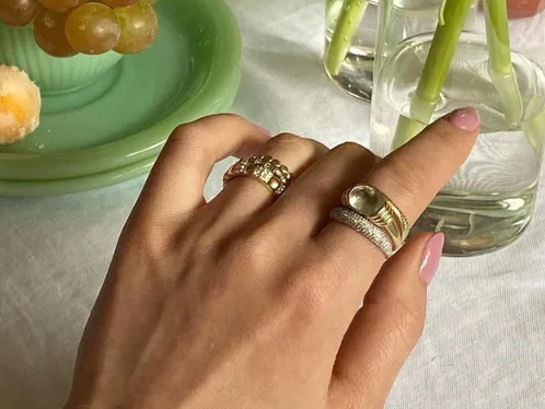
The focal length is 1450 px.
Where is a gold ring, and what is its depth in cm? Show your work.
Location: (262, 173)
Opposite edges: (229, 168), (291, 177)
Size in pixels = √((291 − 229)² + (177 − 168)²) = 63 px
True size ≈ 2.0 cm
Distance from the camera = focal length × true size / size in pixels = 1450 × 2.0 / 63 = 46.0 cm
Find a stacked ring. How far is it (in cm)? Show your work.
Location: (373, 218)
Opposite edges: (343, 195), (404, 242)
Size in pixels = √((404 − 343)² + (242 − 195)²) = 77 px
True size ≈ 2.3 cm
Distance from the camera = focal length × true size / size in pixels = 1450 × 2.3 / 77 = 43.3 cm
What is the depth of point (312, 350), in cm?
41.8
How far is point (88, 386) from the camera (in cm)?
42.6
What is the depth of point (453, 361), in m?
0.472
